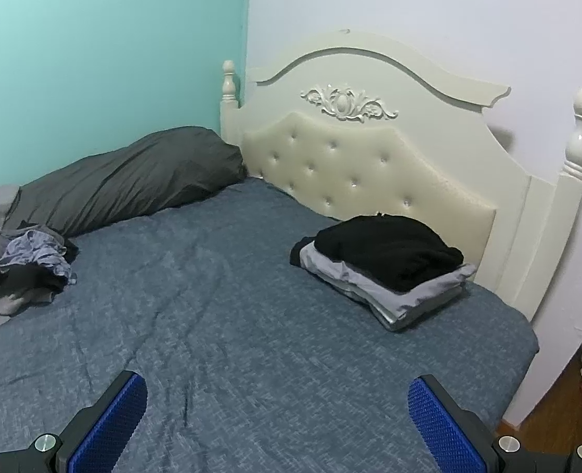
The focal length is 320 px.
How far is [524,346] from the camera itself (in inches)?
20.38

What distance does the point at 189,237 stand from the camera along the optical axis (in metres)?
0.950

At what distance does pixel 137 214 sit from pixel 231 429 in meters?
0.877

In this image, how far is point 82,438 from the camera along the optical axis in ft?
0.188

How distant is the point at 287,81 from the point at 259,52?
0.381 metres

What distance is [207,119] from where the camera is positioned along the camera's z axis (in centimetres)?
140.2

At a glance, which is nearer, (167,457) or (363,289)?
(167,457)

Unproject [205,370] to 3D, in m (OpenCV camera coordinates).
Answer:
(-0.149, 0.230, 0.508)

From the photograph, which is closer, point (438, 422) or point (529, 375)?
point (438, 422)

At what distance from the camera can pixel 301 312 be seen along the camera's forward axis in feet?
2.152

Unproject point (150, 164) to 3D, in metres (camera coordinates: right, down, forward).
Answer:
(-0.505, -0.274, 1.069)

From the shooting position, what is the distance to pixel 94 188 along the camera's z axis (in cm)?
94.8

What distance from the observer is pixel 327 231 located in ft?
2.440

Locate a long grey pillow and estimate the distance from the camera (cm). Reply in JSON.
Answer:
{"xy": [110, 190], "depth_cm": 97.1}

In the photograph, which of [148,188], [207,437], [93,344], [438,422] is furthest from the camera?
[148,188]

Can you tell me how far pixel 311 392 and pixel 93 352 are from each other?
42.4 centimetres

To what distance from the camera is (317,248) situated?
742 mm

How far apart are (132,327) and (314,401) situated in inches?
15.78

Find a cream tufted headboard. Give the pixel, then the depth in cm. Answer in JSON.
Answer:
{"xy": [380, 154], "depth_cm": 86.6}

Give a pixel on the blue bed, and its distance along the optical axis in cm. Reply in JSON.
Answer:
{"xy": [224, 367], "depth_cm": 51.7}
